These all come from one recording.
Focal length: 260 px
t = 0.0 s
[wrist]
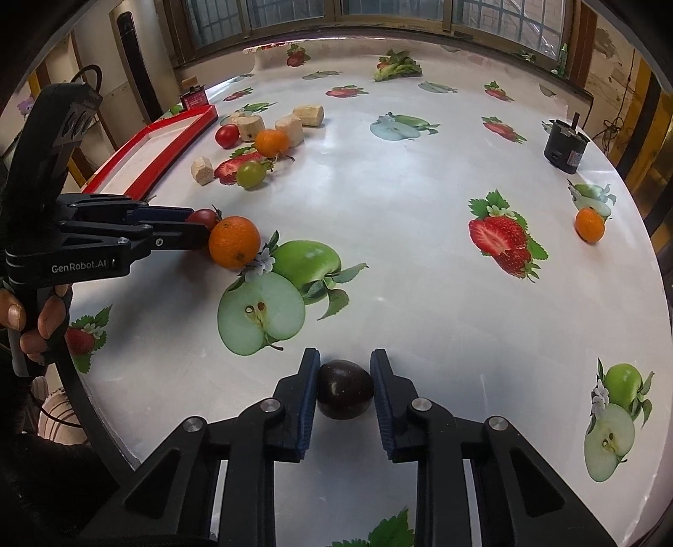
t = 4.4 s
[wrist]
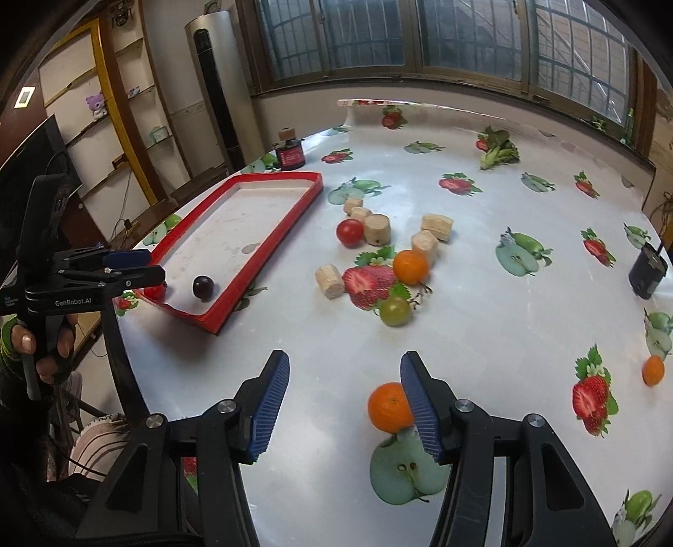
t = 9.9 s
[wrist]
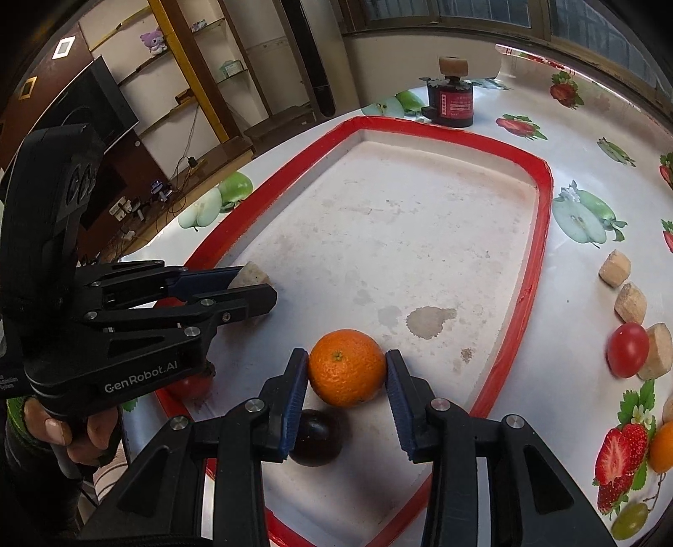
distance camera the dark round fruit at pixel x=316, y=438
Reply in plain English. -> 3.9 inches or so.
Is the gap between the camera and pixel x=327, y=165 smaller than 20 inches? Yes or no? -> yes
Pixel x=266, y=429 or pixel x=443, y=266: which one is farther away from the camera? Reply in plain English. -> That's pixel x=443, y=266.
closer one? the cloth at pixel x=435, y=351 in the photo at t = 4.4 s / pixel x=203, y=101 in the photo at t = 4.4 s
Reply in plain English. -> It looks like the cloth at pixel x=435, y=351 in the photo at t = 4.4 s is nearer.
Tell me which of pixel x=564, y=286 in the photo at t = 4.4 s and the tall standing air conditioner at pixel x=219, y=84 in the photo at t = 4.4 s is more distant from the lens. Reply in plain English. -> The tall standing air conditioner at pixel x=219, y=84 in the photo at t = 4.4 s is the farther one.
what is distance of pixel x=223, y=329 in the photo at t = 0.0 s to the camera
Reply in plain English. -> It's roughly 5.9 inches from the lens.
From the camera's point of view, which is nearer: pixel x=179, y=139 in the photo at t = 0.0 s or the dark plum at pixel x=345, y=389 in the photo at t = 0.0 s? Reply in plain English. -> It looks like the dark plum at pixel x=345, y=389 in the photo at t = 0.0 s is nearer.
